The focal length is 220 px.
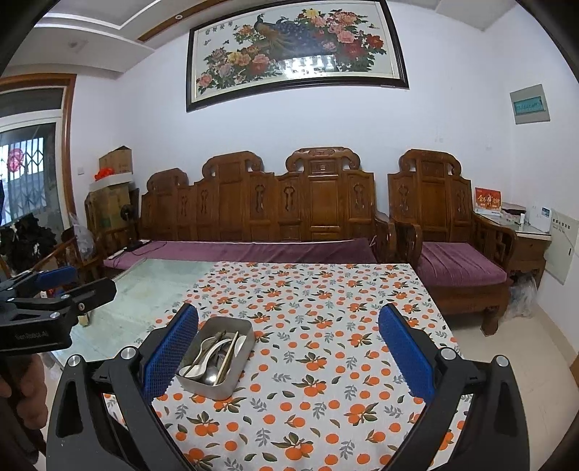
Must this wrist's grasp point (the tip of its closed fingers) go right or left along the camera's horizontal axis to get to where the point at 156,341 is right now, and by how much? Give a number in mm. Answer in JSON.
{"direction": "left", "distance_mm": 59}

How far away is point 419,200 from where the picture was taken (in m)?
1.345

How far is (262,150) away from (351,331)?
1442 millimetres

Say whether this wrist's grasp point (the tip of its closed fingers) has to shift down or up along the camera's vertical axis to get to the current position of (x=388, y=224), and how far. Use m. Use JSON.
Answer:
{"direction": "up", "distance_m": 0.125}

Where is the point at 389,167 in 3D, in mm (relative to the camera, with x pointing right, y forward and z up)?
(720, 1400, 542)

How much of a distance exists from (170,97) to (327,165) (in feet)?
5.291

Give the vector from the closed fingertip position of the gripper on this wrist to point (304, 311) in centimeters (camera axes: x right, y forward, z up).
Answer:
(4.7, 48.8, -15.5)

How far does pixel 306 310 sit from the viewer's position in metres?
0.625

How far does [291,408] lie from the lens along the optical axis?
326 millimetres

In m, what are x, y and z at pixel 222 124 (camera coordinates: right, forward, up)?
(-0.530, 1.560, 0.968)

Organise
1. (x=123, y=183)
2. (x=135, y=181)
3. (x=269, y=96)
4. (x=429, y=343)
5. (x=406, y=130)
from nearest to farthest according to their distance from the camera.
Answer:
(x=429, y=343)
(x=406, y=130)
(x=269, y=96)
(x=123, y=183)
(x=135, y=181)

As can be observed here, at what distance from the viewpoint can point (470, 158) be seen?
1188 mm

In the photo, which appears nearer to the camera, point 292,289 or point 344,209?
point 292,289

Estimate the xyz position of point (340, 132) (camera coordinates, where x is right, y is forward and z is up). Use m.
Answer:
(0.372, 1.405, 0.788)

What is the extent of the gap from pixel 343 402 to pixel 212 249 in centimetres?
135.9

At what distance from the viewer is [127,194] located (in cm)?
180.2

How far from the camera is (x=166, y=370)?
0.244 feet

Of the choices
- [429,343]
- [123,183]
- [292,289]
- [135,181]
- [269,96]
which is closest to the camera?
[429,343]

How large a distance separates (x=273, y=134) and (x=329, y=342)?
1477mm

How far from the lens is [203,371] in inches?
15.33

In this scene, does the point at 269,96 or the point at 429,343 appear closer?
the point at 429,343

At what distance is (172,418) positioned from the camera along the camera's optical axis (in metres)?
0.283

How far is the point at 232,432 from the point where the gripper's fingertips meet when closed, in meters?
0.337

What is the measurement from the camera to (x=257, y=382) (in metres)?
0.390

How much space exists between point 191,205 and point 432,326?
1831mm

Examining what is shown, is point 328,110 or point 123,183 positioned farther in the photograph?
point 123,183

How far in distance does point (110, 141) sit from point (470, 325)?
3.678m
